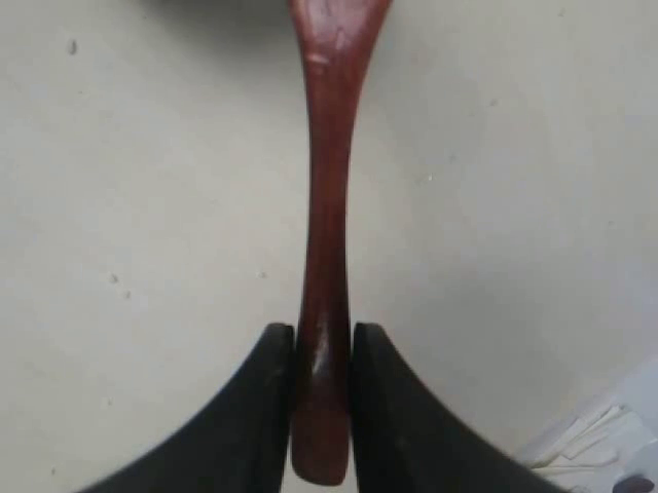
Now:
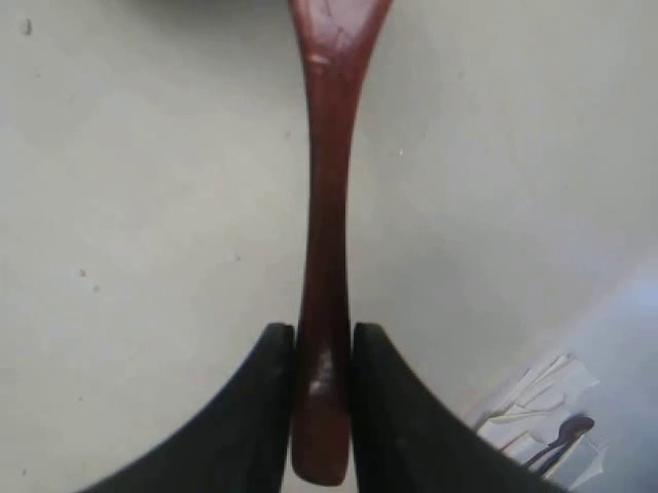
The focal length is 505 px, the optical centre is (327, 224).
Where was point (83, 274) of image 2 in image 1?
[115, 280]
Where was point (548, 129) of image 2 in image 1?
[592, 161]
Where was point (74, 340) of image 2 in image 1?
[103, 344]
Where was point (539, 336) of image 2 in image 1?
[587, 383]
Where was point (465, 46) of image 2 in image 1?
[497, 74]
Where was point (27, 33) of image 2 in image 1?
[72, 53]
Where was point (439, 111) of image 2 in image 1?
[471, 138]
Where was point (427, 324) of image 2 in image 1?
[460, 359]
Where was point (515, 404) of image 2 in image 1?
[561, 455]
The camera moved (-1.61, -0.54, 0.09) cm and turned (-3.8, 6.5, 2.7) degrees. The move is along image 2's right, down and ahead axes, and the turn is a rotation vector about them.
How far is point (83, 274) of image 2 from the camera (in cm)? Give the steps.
In image 1: (115, 280)
Lens distortion: small
Corrected for the turn = (115, 280) rotated by (3.8, -6.5, -2.7) degrees = (48, 260)
Parallax in x = 48 − 83 = -35 px
Pixels from centre = 48 − 327 = -279 px
Depth = (focal length × move right − pixels from centre × move ahead) ÷ parallax = (505 × (-1.61) − (-279) × 0.09) ÷ (-35) = (-813.05 − (-25.11)) ÷ (-35) = -787.94 ÷ (-35) = 22.5 cm
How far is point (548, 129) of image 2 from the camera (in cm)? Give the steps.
In image 1: (592, 161)
Lens distortion: small
Corrected for the turn = (592, 161) rotated by (3.8, -6.5, -2.7) degrees = (521, 120)
Parallax in x = 521 − 548 = -27 px
Pixels from centre = 521 − 327 = 194 px
Depth = (focal length × move right − pixels from centre × move ahead) ÷ parallax = (505 × (-1.61) − 194 × 0.09) ÷ (-27) = (-813.05 − 17.46) ÷ (-27) = -830.51 ÷ (-27) = 30.8 cm
